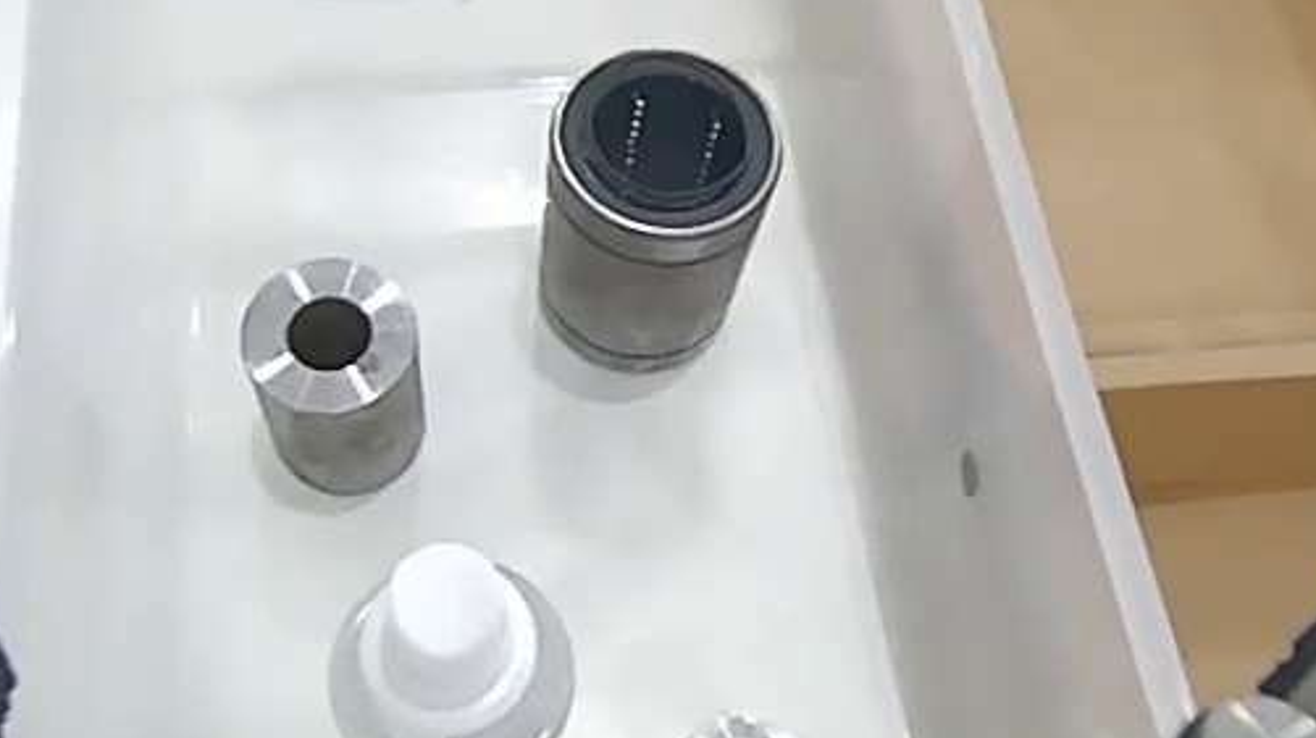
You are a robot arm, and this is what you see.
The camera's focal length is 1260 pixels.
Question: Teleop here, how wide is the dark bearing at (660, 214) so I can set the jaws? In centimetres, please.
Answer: 4.7 centimetres

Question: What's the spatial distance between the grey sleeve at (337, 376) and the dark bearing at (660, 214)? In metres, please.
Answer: 0.077 metres

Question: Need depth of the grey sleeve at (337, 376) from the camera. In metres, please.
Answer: 0.270 metres

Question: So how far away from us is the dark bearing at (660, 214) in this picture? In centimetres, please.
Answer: 27.1 centimetres

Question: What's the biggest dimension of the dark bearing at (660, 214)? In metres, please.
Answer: 0.081 metres

